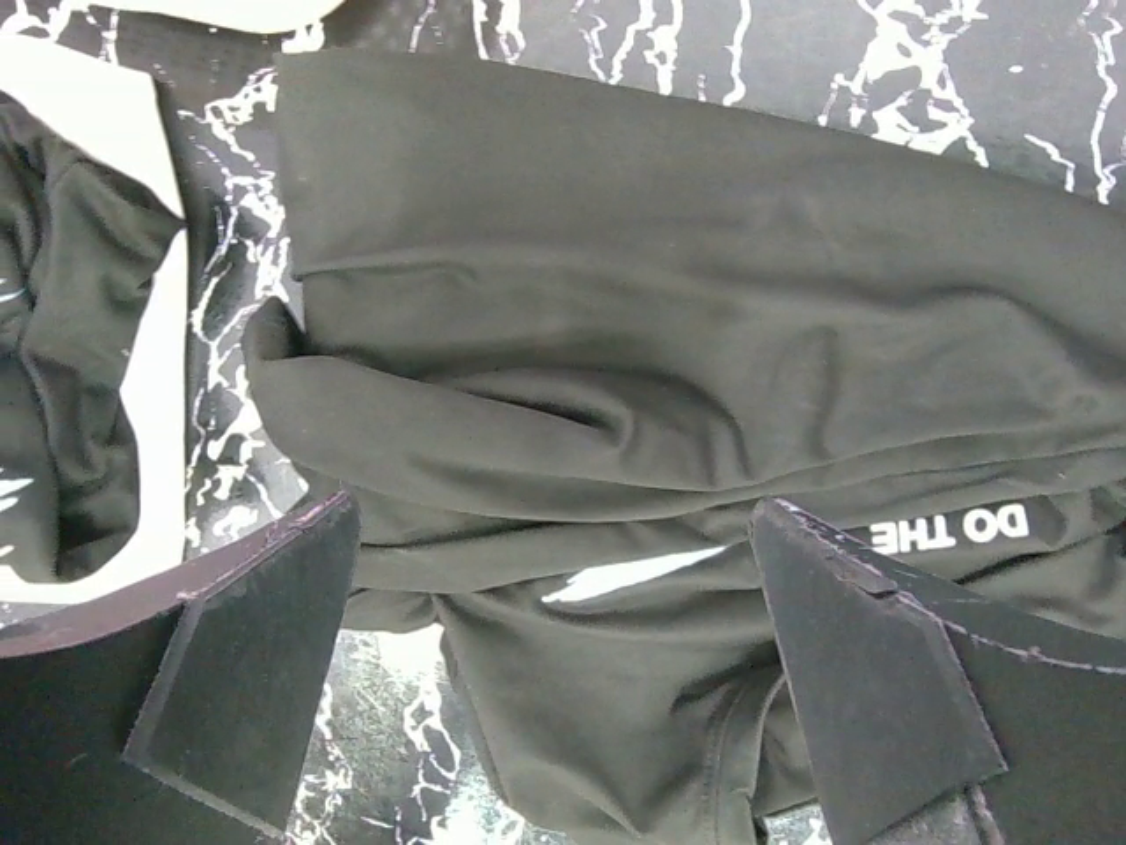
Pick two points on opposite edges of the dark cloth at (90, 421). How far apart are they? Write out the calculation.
Physical size ≈ 16.2 cm
Endpoints: (90, 159), (90, 573)
Apparent size = 573 - 159 = 414 px
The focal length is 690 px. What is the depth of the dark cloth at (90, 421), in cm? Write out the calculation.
Distance from the camera = focal length * physical size / apparent size = 690 * 16.2 / 414 = 27.0 cm
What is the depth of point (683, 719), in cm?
30.5
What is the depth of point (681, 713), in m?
0.306
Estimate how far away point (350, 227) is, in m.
0.293
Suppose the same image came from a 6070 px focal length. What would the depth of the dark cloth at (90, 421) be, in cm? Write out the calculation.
Distance from the camera = focal length * physical size / apparent size = 6070 * 16.2 / 414 = 237.5 cm
